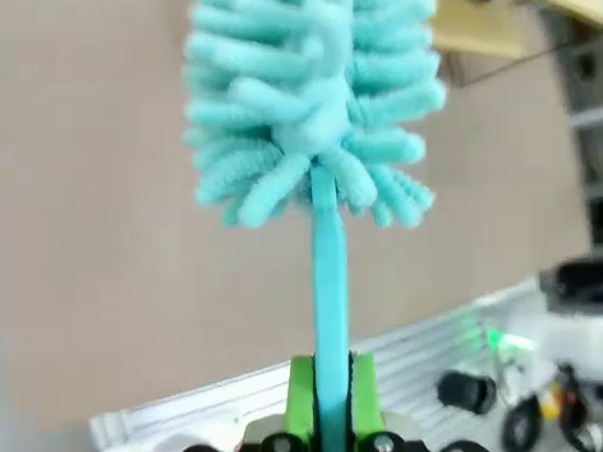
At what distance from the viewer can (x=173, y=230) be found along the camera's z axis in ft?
1.840

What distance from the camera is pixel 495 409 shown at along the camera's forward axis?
3.209 ft

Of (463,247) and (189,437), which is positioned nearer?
(189,437)

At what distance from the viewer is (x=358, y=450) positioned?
0.103 meters

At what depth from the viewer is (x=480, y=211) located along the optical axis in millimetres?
803

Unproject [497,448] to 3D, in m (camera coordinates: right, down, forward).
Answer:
(0.486, 0.544, 0.981)

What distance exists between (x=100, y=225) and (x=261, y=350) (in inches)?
10.33

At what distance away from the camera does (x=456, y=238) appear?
769 millimetres

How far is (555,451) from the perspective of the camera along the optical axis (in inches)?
38.26

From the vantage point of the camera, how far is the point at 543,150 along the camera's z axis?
3.008ft

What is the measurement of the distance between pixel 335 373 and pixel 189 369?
1.547ft

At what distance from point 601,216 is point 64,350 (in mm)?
2587

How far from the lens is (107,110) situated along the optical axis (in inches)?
21.05

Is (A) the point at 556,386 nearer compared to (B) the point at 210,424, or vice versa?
(B) the point at 210,424

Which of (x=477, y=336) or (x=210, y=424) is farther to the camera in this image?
(x=477, y=336)

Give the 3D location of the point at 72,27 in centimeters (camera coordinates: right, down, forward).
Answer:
(-29.8, -26.3, 51.8)

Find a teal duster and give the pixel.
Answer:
(312, 68)

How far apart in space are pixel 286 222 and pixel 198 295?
15.5 centimetres
